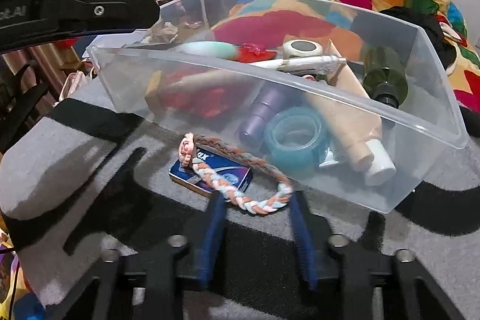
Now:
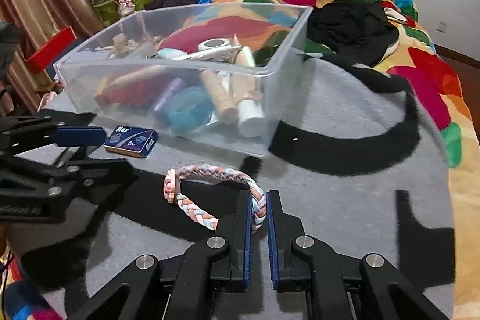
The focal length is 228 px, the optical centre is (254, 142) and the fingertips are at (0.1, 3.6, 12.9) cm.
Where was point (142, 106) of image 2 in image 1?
[215, 118]
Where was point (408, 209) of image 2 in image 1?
out of view
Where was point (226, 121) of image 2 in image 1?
[357, 168]
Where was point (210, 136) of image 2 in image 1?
[321, 178]
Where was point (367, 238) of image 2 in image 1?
[466, 299]
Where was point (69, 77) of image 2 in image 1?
[104, 60]
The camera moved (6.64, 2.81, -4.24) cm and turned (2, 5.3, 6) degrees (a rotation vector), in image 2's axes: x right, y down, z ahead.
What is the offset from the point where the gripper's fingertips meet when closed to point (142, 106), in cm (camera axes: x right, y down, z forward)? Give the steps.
In image 1: (215, 118)
Lens distortion: too large to triangulate
Depth by eye: about 17.0 cm
Right of the camera: about -9.3 cm
Down from the camera: about -3.0 cm
Offset = (right, down, depth) - fingertips = (-9.3, -3.0, 17.0) - (0.1, 3.6, 12.9) = (-9.4, -6.6, 4.1) cm
Between the fingers? no
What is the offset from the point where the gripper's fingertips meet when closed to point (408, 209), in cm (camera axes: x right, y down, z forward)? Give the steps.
In image 1: out of view, so can't triangulate
Depth by eye: about 12.5 cm
Right of the camera: about 10.5 cm
Down from the camera: about 4.6 cm
Offset = (right, down, depth) - fingertips = (10.5, 4.6, 12.5) - (0.1, 3.6, 12.9) = (10.4, 1.0, -0.4) cm
Between the fingers? no
